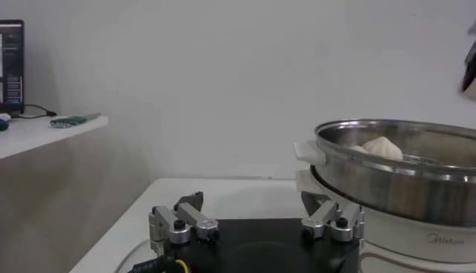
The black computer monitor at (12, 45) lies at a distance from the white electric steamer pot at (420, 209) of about 0.99 m.
